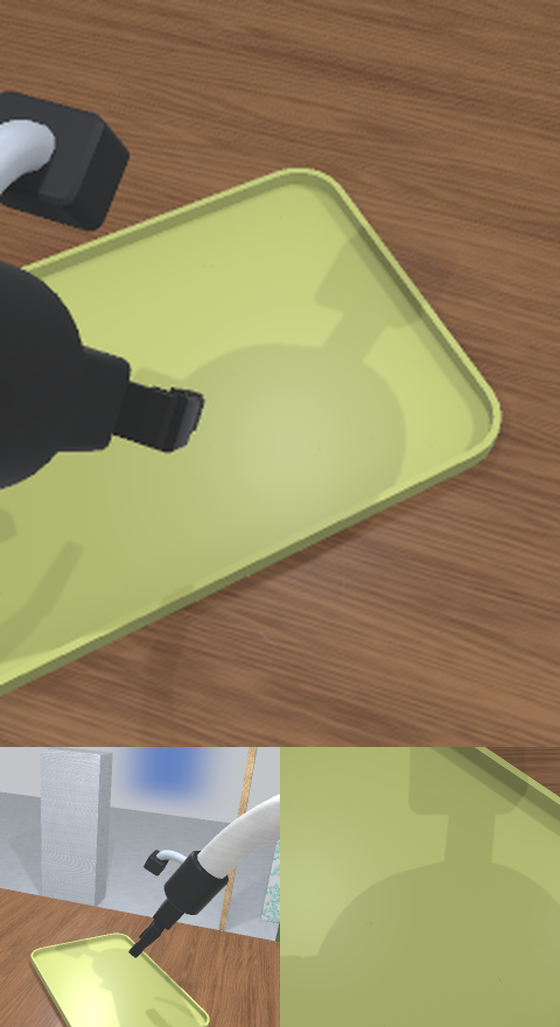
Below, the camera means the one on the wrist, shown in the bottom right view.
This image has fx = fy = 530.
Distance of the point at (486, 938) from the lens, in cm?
23.8 centimetres.
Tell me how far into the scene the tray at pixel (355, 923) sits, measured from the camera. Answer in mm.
233 millimetres.
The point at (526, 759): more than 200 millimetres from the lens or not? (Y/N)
Y.
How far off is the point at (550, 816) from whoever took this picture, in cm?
27.0 centimetres.
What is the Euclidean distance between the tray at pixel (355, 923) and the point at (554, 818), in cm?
11.3 centimetres.
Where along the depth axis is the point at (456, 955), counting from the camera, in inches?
9.2 inches.
